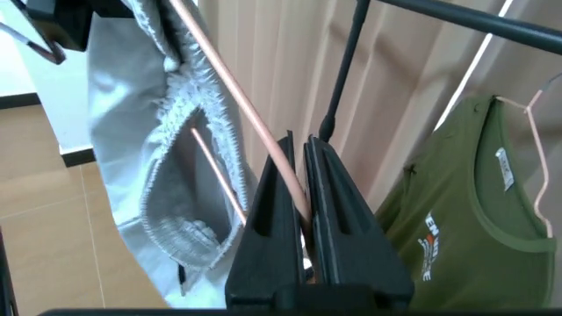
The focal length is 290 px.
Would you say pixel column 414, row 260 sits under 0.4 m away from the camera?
No.

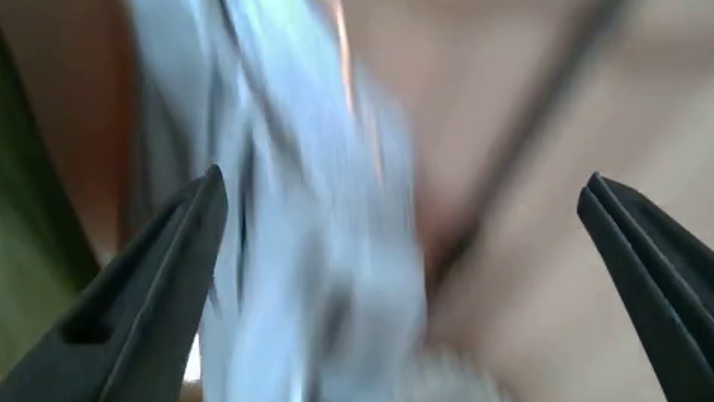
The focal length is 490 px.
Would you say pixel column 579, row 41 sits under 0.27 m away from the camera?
No.

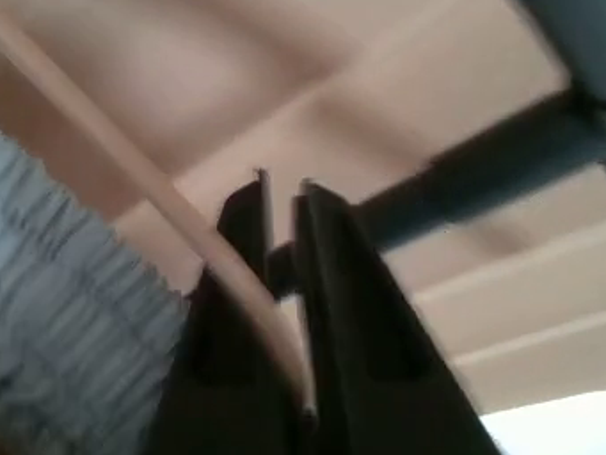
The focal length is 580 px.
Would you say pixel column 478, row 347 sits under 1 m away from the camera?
Yes.

